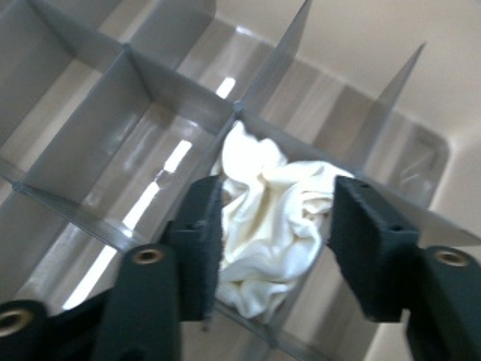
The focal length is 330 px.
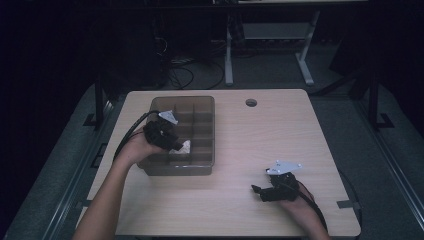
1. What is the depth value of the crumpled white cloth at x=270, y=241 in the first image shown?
143 millimeters.
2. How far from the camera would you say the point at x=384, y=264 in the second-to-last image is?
69 millimeters.
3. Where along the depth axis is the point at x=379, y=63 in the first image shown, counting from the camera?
173 millimeters.
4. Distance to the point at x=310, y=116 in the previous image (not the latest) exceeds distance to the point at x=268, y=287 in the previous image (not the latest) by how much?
63 millimeters.
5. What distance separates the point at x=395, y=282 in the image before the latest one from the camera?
70 millimeters.
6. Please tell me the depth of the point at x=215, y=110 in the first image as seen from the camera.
160 millimeters.
